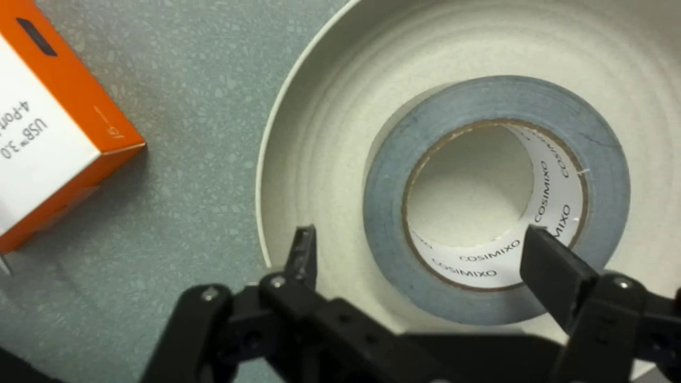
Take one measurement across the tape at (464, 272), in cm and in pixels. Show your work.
Actual size ≈ 12.1 cm
Opposite edges: (388, 279), (601, 117)
Size in pixels = √((601 − 388)² + (279 − 117)²) = 268 px
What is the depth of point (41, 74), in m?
0.190
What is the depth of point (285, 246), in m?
0.228
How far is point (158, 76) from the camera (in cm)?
22.6
